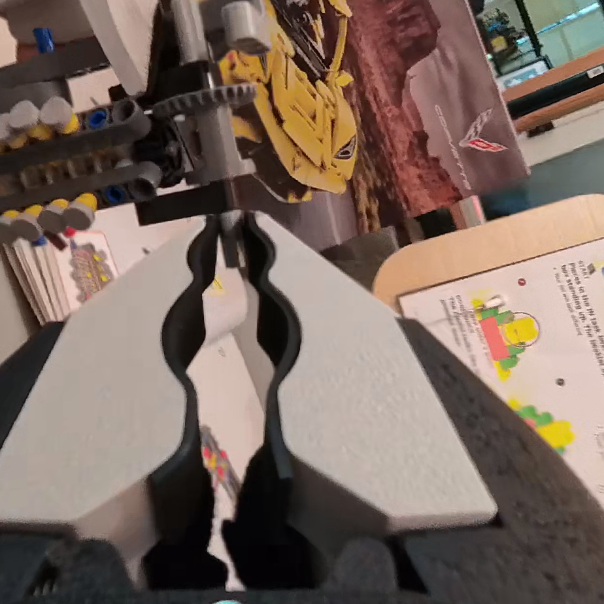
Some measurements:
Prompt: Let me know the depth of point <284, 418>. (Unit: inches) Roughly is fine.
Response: 3 inches.

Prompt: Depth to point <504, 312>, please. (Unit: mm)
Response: 474 millimetres.

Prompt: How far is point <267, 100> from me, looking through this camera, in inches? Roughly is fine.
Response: 18 inches.

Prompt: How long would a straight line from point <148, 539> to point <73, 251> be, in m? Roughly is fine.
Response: 0.28 metres.

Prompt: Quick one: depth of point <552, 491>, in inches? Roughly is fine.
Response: 3 inches.

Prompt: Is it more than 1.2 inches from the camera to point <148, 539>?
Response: Yes.

